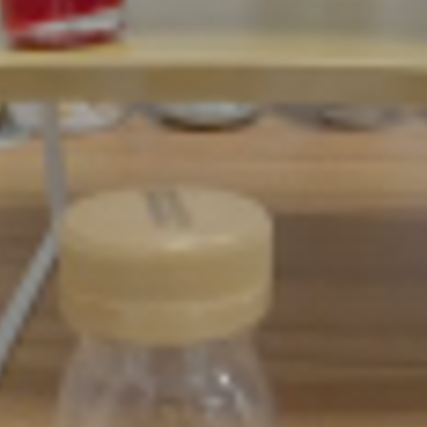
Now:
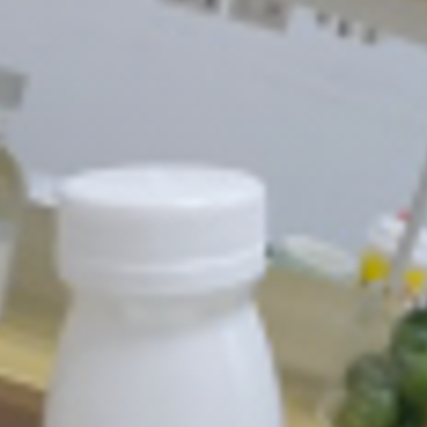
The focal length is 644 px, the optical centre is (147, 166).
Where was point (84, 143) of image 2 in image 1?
hidden
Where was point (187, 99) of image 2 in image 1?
out of view
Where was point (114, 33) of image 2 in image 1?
out of view
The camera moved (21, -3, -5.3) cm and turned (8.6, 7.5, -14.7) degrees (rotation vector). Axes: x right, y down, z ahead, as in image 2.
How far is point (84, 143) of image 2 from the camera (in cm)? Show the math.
Same point in image 1: hidden, so can't triangulate
Estimated depth ≈ 210.0 cm
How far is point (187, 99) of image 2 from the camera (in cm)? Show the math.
Same point in image 1: out of view, so can't triangulate
Estimated depth ≈ 204.4 cm
